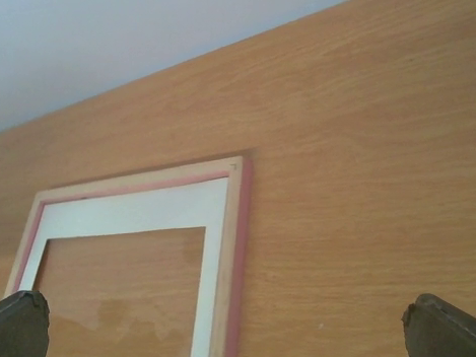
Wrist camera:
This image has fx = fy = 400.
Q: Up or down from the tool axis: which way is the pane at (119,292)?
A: down
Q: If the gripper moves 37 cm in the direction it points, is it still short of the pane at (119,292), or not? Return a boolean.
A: false
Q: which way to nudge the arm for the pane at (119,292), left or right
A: left
